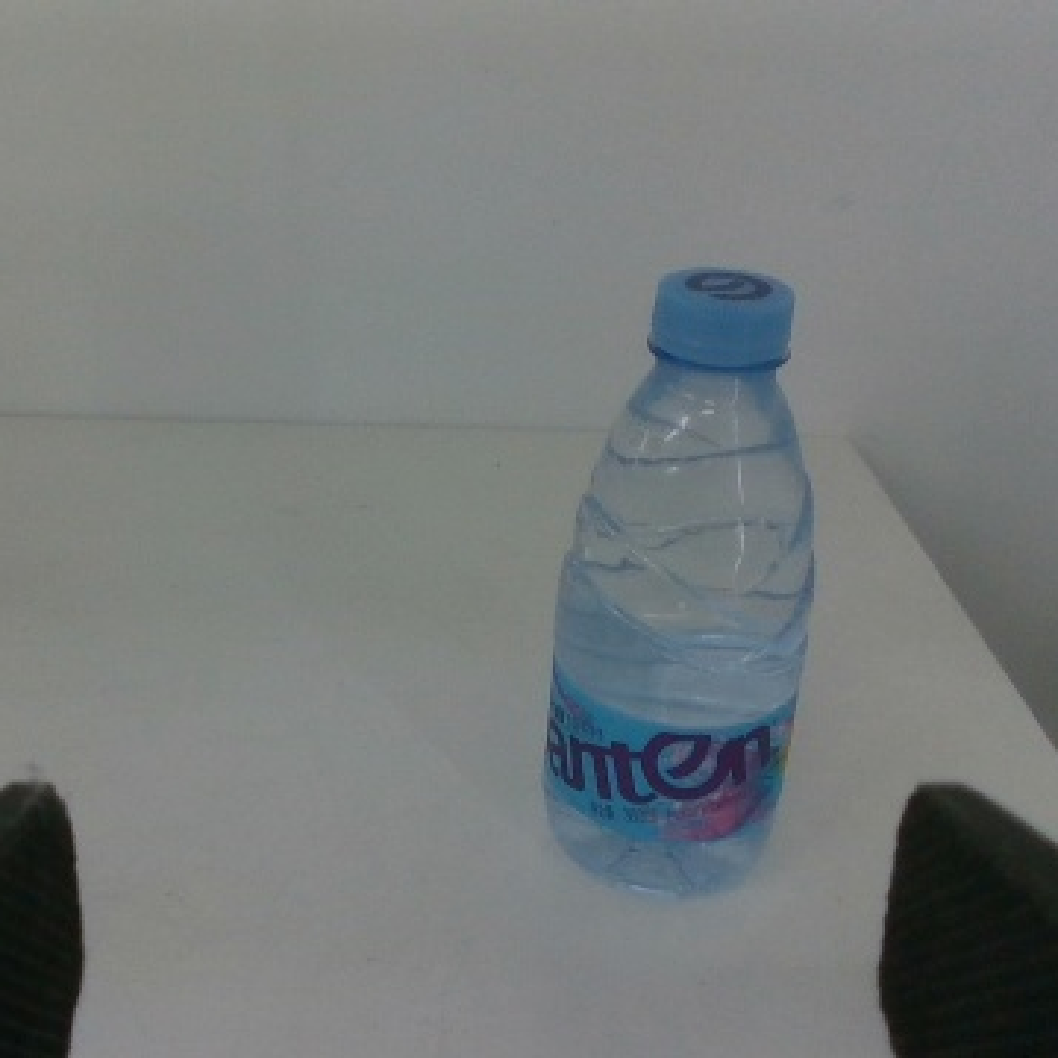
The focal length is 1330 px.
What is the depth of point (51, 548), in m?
0.533
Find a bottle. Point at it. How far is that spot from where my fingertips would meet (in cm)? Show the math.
Where the fingertips would meet: at (487, 881), depth ≈ 11.9 cm
Bottle: at (686, 577), depth ≈ 32.5 cm
Ahead = object depth - fingertip depth = 32.5 - 11.9 = 20.6 cm
Right of the fingertips ≈ 6.0 cm
Down from the fingertips ≈ -1.9 cm
Total distance = √(ahead² + right² + down²) = √(20.6² + 6.0² + (-1.9)²) = 21.5 cm
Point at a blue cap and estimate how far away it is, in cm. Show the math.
Position in the image: (724, 310)
Opposite edges: (653, 310), (790, 328)
Size in the image = √((790 - 653)² + (328 - 310)²) = 138 px
Physical size ≈ 3.1 cm
Depth = focal length × physical size / size in the image = 1330 × 3.1 / 138 = 29.9 cm
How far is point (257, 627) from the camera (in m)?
0.487
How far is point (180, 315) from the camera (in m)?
0.638
